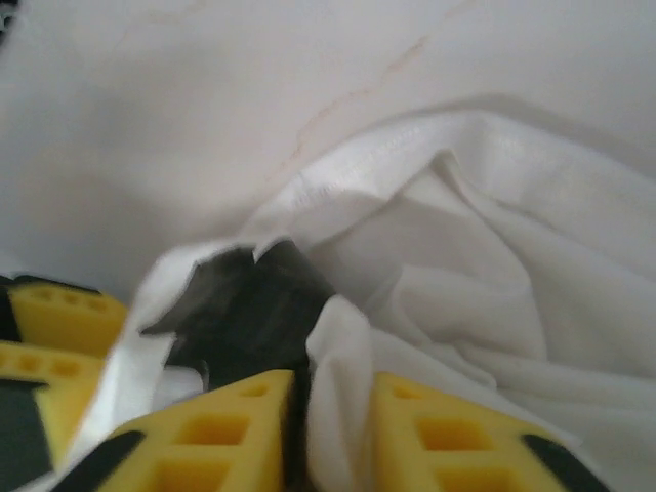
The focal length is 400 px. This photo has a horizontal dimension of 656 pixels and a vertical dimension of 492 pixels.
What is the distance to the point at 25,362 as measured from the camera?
14.7cm

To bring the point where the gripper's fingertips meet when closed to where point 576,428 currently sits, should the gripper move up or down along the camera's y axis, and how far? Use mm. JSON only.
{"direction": "down", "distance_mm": 21}

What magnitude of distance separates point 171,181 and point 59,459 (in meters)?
0.14

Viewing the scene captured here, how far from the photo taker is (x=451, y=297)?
0.13 metres

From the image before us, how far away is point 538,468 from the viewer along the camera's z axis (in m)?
0.06

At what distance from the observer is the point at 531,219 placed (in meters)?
0.13

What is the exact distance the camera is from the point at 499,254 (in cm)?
13.5

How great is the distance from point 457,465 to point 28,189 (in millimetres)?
348

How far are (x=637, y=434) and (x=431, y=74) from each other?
0.13 m

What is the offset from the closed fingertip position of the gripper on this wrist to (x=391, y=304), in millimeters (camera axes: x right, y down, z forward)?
(22, -13, 49)

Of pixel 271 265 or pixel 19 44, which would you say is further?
pixel 19 44

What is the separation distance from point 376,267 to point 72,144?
9.39 inches

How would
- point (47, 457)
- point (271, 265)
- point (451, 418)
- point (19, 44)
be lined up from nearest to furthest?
point (451, 418), point (271, 265), point (47, 457), point (19, 44)

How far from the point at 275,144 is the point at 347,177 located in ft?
0.16

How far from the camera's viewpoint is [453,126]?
0.14 m

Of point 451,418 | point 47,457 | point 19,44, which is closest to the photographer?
point 451,418

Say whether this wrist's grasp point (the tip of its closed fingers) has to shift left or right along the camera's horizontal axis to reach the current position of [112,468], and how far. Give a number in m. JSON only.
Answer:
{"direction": "left", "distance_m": 0.031}

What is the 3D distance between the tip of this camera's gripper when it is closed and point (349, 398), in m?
0.02

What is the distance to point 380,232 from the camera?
6.19 inches

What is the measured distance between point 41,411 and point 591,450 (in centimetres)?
17.8

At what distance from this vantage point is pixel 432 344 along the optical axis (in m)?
0.13

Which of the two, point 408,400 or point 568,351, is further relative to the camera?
point 568,351

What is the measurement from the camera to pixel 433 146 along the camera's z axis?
5.65 inches

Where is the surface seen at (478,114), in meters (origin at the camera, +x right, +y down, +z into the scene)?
(0.054, -0.047, 0.142)

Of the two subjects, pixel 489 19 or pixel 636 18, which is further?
pixel 489 19

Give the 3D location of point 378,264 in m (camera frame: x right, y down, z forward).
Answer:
(0.020, 0.007, 0.156)

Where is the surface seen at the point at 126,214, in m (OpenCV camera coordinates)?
(-0.118, -0.018, 0.236)
